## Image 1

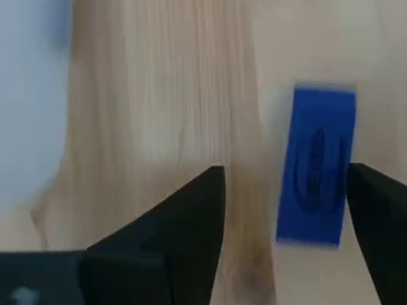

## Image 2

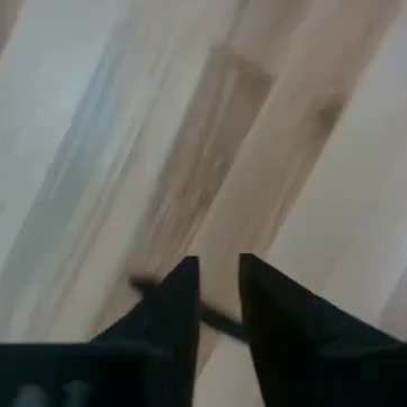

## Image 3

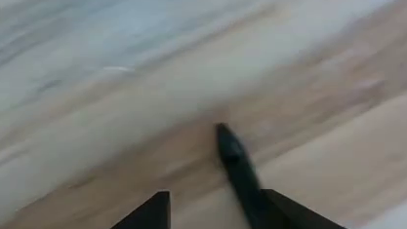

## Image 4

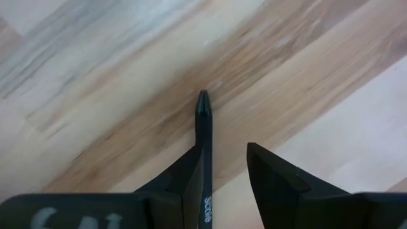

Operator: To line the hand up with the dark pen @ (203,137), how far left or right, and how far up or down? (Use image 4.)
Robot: 11 millimeters left and 3 millimeters up.
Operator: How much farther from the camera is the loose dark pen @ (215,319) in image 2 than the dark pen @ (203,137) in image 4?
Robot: 100 millimeters.
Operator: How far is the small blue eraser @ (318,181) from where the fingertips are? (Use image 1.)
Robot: 10 millimeters.
